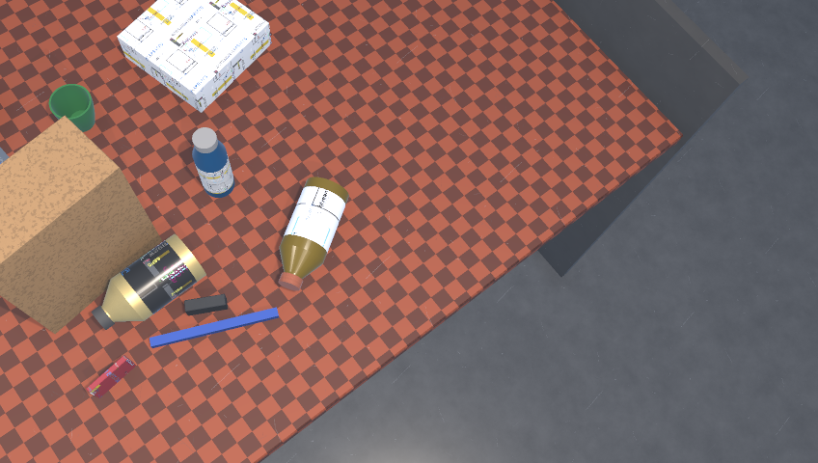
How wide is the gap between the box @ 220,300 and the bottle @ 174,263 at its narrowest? 0.9 cm
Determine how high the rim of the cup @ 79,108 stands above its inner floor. 5.2 cm
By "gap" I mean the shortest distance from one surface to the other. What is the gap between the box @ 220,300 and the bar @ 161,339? 1.6 cm
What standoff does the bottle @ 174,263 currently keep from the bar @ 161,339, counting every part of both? 2.3 cm
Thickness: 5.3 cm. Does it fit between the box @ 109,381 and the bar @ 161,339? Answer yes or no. No
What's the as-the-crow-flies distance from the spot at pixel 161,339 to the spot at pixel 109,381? 8.1 cm
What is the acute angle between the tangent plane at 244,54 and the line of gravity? 1°
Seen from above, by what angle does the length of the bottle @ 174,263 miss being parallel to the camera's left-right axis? 41°
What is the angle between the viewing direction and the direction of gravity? 22°
